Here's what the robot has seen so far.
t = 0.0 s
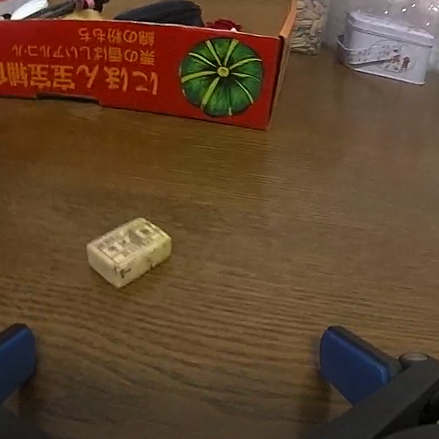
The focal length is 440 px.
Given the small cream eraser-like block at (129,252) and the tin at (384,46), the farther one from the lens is the tin.
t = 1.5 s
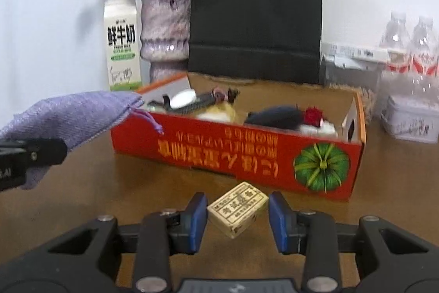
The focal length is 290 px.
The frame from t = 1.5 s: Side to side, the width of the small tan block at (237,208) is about 2 cm.
